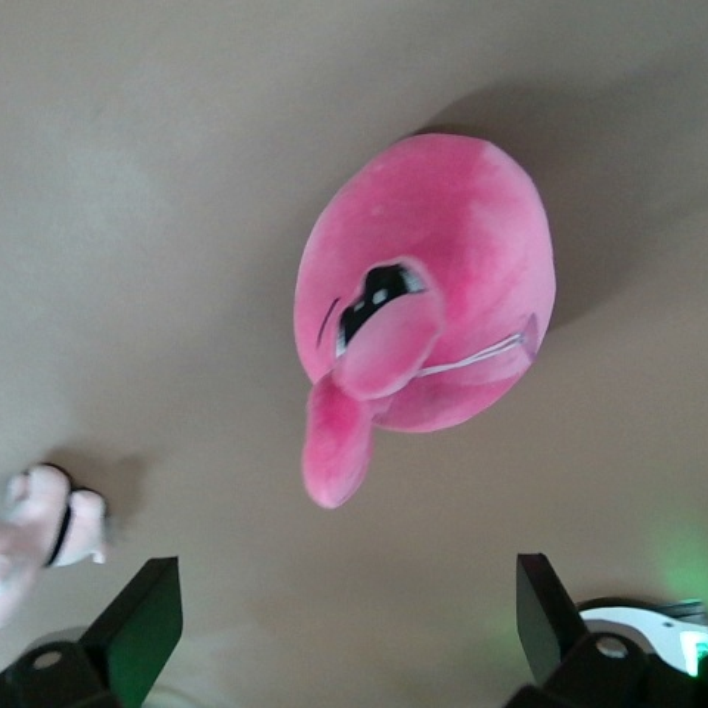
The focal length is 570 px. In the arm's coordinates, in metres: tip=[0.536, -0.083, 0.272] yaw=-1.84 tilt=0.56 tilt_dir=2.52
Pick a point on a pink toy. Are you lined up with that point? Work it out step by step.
Pink toy: pixel (424, 294)
Where the gripper would land: (405, 371)
Gap right in the image: about 0.004 m
Gap up in the image: about 0.026 m
Image right, in the arm's axes = (cos(yaw), sin(yaw)) = (cos(-1.84), sin(-1.84)) = (-0.266, -0.964)
Image up, in the arm's axes = (-sin(yaw), cos(yaw)) = (0.964, -0.266)
Move = gap right * image right + gap up * image up = 0.004 * (-0.266, -0.964) + 0.026 * (0.964, -0.266) = (0.024, -0.011) m
Target = tip + move = (0.536, -0.083) + (0.024, -0.011) = (0.560, -0.094) m
Distance to move = sqrt(0.024^2 + (-0.011)^2) = 0.026 m
Lined up (within 0.02 m)? 0.026 >= 0.02, so no
